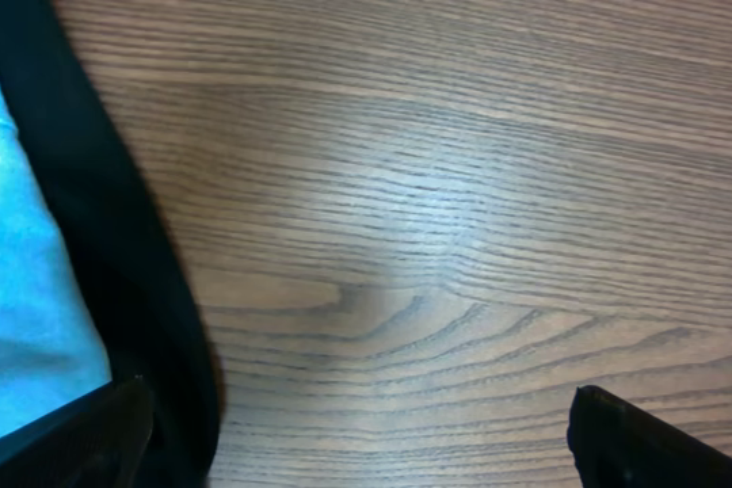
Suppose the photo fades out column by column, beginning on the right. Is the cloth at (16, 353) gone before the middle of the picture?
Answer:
no
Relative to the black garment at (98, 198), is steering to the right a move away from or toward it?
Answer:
away from
